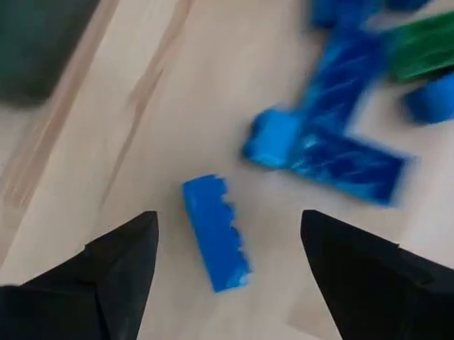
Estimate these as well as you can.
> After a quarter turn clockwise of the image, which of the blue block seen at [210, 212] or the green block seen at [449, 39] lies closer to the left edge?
The blue block
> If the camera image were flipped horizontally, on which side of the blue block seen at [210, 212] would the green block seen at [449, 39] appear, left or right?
Left
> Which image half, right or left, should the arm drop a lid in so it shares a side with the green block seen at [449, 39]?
Right
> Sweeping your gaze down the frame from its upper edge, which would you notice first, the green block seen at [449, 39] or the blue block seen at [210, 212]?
The green block
